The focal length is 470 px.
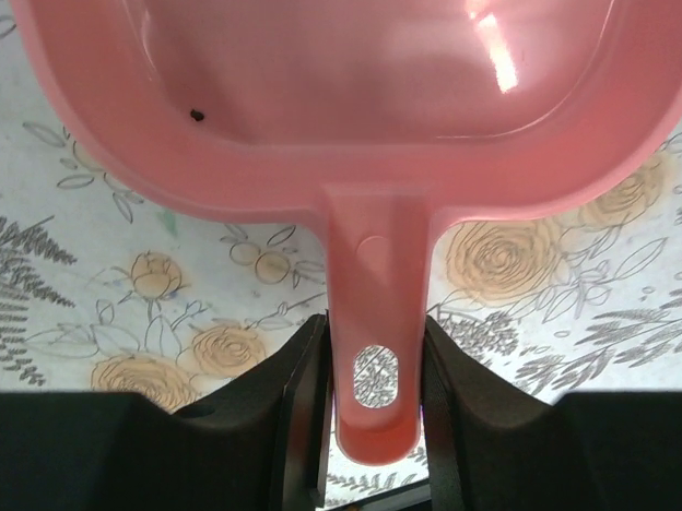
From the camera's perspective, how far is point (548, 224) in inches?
5.83

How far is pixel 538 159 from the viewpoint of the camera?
0.389ft

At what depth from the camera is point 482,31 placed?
4.61 inches

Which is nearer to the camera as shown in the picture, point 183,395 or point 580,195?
point 580,195

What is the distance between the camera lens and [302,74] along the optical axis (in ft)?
0.409

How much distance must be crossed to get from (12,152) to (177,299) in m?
0.063

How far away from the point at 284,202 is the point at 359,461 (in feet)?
0.258

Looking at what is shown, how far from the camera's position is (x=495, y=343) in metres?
0.176

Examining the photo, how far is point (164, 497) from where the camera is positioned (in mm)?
45

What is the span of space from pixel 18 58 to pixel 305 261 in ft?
0.303

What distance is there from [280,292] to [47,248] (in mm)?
74

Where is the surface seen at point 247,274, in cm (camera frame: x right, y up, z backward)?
(-3.1, -0.6, -16.0)

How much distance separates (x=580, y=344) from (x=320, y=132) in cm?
12.9

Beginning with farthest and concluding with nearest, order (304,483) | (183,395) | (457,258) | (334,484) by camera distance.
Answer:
(334,484), (183,395), (457,258), (304,483)

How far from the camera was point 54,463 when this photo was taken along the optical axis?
3.3cm

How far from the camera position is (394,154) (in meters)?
0.130

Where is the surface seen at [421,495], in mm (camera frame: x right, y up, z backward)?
(41, -121, -231)

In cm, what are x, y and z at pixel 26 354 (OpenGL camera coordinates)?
(-11.5, -3.6, -18.1)

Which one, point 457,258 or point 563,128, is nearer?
point 563,128

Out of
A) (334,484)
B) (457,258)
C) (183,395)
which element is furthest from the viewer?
(334,484)

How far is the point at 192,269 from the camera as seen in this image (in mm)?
160

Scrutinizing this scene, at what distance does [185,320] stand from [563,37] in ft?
0.485

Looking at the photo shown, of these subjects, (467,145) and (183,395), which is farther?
(183,395)
